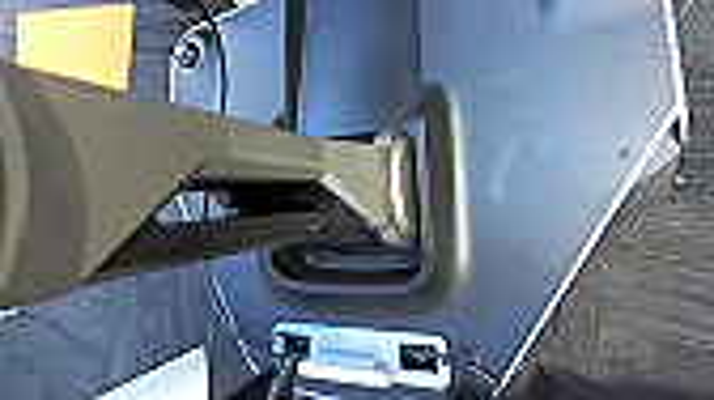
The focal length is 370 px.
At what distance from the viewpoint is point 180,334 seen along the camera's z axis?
37.56 inches

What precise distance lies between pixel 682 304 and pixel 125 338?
4.108 feet

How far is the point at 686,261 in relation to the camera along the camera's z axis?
51.6 cm

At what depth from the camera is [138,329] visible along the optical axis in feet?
3.37

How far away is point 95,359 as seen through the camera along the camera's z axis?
1.12m

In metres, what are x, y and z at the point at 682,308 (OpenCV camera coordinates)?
(0.474, 0.149, 0.520)

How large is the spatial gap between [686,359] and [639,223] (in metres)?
0.20

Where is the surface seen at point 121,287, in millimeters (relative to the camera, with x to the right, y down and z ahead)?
(-645, 240, 1056)

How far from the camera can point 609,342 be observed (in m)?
0.56

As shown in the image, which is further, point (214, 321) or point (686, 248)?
point (214, 321)

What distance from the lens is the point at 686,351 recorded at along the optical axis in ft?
1.70

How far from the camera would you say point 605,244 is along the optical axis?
562 millimetres

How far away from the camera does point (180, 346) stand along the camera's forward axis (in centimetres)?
95.6

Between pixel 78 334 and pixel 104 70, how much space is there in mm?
808

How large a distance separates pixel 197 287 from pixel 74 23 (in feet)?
2.92

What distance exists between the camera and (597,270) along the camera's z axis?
565 millimetres

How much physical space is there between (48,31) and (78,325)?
929 millimetres

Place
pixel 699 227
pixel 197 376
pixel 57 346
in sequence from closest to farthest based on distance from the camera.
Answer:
1. pixel 699 227
2. pixel 197 376
3. pixel 57 346

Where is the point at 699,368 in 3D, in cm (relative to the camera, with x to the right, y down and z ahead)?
(49.2, 23.0, 51.4)

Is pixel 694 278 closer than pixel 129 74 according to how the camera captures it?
Yes

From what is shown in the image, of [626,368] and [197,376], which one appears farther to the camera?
[197,376]

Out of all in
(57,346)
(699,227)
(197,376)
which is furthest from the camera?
(57,346)

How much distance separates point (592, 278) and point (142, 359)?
3.606ft
